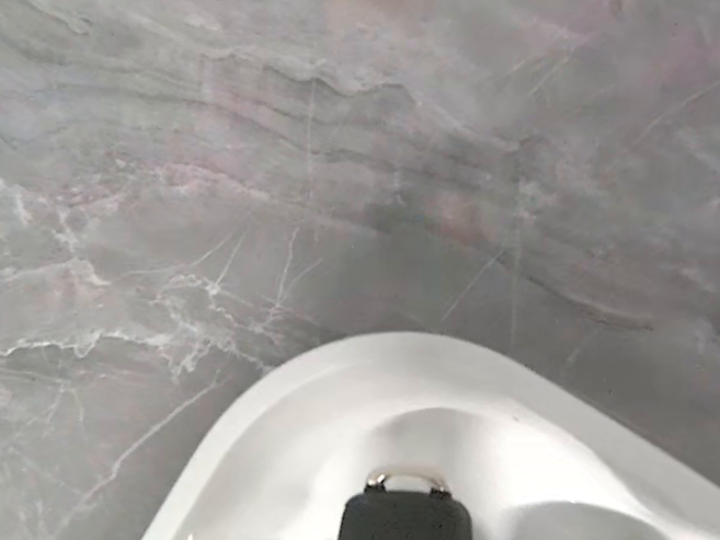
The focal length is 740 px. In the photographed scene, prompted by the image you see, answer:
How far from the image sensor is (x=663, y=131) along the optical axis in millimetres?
207

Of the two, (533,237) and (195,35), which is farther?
(195,35)

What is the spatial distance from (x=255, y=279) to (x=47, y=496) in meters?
0.091

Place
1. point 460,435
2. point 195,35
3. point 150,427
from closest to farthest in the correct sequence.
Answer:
point 460,435 < point 150,427 < point 195,35

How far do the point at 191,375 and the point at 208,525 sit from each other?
66 millimetres

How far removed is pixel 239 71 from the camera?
0.243m

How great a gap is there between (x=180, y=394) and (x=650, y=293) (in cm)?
13.7

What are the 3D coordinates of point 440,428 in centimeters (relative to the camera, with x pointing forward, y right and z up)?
(19.0, 2.1, -3.9)

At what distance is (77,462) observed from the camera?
22.4 cm

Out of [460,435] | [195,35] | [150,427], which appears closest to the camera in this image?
[460,435]

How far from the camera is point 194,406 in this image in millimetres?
219

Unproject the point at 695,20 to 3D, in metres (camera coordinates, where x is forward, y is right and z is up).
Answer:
(0.212, 0.094, 0.064)

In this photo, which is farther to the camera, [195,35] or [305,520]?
[195,35]

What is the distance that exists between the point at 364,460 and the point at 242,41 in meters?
0.132

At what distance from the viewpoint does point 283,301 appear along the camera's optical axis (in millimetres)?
220

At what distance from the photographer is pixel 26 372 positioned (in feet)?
0.771

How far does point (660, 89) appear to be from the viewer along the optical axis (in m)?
0.210

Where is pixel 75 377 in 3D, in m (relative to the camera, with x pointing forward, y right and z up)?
(0.230, -0.089, -0.032)

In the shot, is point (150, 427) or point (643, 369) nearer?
point (643, 369)

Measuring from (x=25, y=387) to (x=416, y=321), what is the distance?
127 mm

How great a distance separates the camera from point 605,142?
210 millimetres

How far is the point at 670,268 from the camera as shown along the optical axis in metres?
0.198
